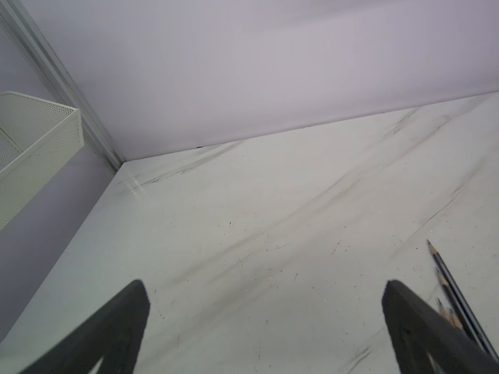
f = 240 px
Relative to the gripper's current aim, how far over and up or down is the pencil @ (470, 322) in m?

Approximately 0.192 metres right and 0.142 metres down.

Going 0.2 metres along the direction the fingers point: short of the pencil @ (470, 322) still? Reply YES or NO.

NO

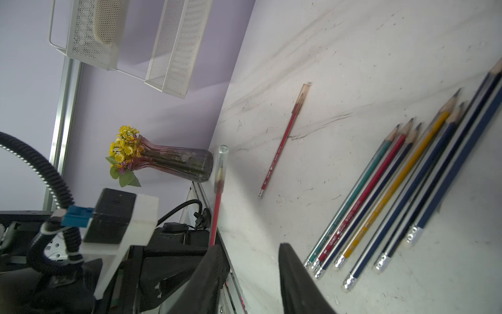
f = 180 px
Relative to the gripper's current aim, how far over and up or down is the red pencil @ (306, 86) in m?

Approximately 0.091 metres right and 0.051 metres up.

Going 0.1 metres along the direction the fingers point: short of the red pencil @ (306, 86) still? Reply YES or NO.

YES

